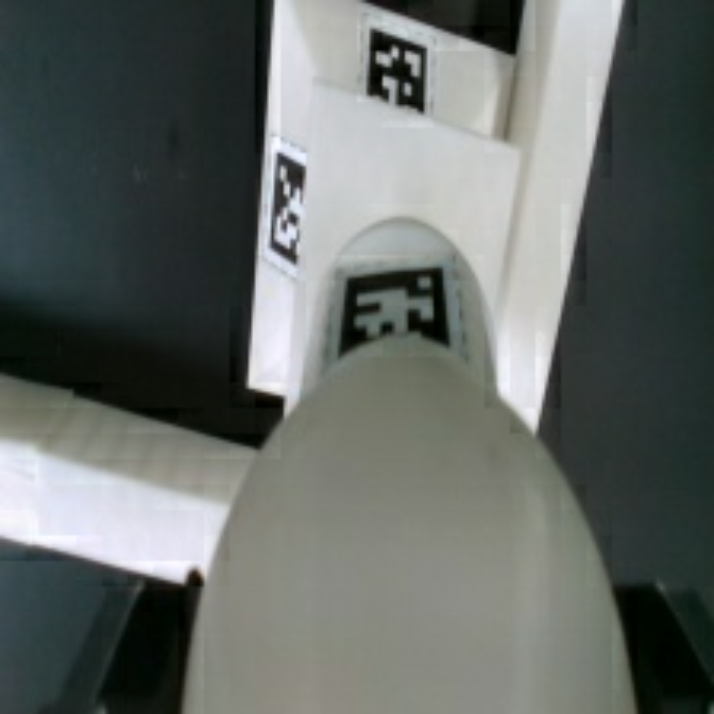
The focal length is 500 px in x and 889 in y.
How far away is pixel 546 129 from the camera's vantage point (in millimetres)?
163

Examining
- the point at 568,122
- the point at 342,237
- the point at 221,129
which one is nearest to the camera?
the point at 342,237

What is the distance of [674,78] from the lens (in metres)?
0.195

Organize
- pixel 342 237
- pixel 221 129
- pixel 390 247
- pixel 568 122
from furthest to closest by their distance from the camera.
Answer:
pixel 221 129
pixel 568 122
pixel 342 237
pixel 390 247

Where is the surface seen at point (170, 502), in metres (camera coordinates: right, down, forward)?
(-0.067, 0.030, 0.176)

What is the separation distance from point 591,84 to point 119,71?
15.9cm

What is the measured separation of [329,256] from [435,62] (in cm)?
7.7

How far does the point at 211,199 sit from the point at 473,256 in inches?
4.03

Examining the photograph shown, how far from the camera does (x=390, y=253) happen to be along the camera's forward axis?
0.107 metres

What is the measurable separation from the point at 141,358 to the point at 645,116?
0.203m

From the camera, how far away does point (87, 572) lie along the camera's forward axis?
8.31 inches

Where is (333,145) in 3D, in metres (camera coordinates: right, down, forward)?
(-0.007, -0.030, 0.128)

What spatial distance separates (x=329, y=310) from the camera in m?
0.092

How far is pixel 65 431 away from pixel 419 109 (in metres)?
0.143

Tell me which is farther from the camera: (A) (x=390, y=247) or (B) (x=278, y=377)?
(B) (x=278, y=377)

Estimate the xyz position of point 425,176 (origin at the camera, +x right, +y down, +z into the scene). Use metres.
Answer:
(0.016, -0.025, 0.130)

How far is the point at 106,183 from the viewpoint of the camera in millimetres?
184

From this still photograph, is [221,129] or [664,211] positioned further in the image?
[664,211]

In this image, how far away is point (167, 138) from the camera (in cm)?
18.3

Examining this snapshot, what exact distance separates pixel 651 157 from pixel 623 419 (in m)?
0.063

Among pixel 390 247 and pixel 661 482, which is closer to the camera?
pixel 390 247

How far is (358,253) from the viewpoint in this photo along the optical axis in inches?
4.15

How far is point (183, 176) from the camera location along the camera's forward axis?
0.609 feet
